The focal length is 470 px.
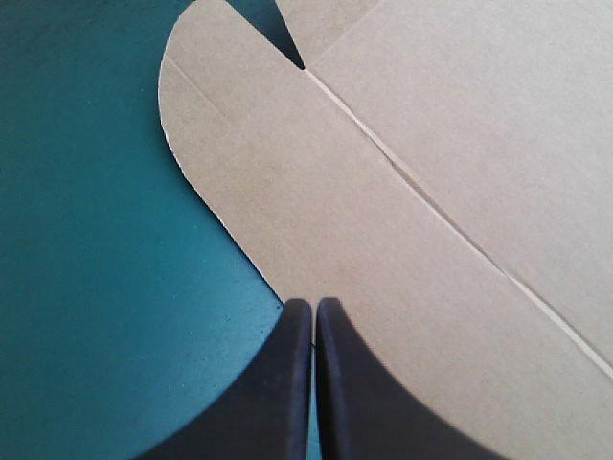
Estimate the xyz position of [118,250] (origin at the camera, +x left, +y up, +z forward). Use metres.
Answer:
(0.108, -0.025, 0.273)

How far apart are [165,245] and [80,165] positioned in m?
0.079

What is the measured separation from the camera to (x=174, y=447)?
2.42 inches

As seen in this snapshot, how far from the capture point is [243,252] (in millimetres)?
276

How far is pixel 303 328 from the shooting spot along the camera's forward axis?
10.1 centimetres

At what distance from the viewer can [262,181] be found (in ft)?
0.971

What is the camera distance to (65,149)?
0.302 metres

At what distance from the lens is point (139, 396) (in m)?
0.242

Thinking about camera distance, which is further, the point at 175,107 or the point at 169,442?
the point at 175,107

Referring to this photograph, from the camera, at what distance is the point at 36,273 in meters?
0.265

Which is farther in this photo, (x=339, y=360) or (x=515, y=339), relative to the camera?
(x=515, y=339)

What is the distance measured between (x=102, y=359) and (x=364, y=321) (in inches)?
5.48

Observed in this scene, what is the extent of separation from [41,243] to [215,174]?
10.5cm

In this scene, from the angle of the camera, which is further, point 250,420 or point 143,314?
point 143,314

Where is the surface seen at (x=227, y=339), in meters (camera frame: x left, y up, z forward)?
(0.042, -0.071, 0.255)

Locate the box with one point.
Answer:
[402,192]

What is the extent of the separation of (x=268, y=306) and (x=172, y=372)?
5.9 cm

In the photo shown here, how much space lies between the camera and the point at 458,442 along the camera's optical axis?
63mm
